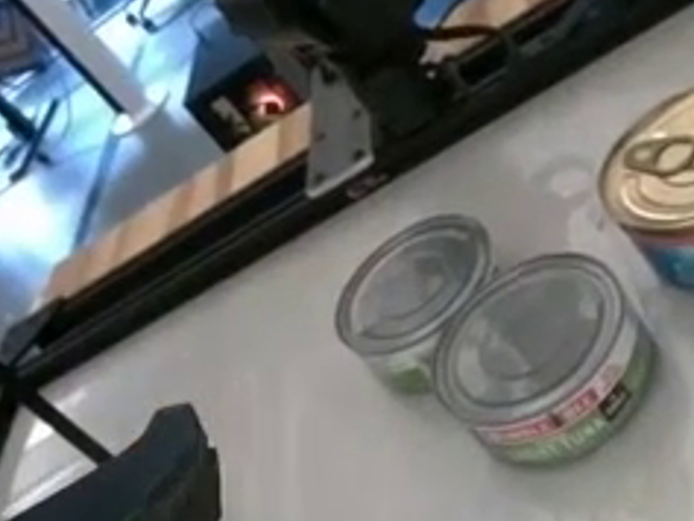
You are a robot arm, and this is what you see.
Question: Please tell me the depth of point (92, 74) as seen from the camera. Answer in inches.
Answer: 148.0 inches

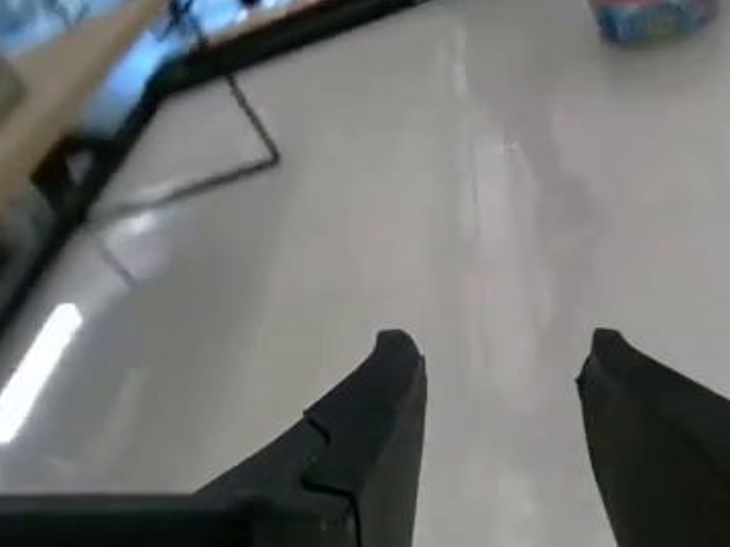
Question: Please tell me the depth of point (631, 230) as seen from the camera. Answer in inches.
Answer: 12.2 inches

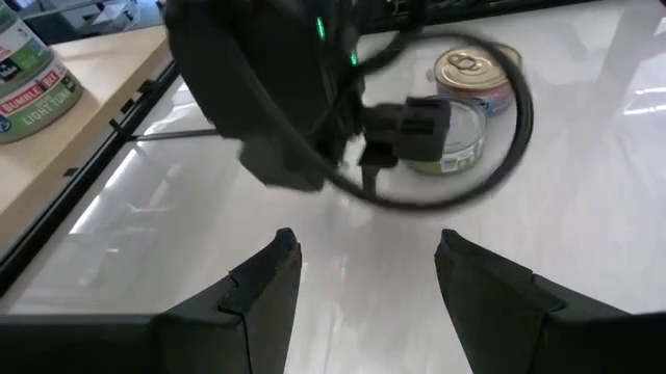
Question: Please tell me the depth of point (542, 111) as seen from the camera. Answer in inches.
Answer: 13.6 inches

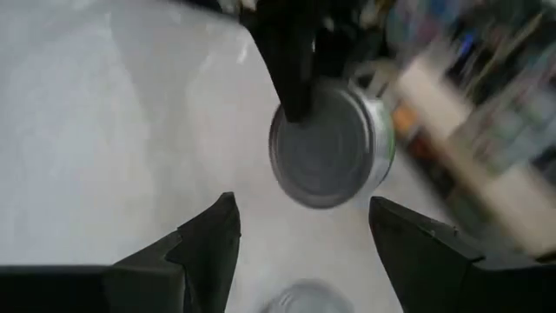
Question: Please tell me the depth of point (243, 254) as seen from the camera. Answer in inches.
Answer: 11.6 inches

